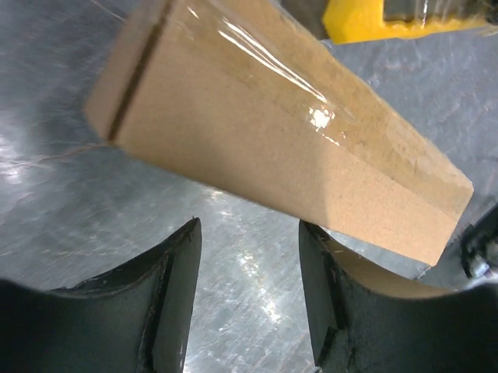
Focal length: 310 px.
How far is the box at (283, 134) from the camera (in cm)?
9.1
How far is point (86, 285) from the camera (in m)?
0.07
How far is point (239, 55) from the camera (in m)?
0.08
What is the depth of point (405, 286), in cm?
6.9
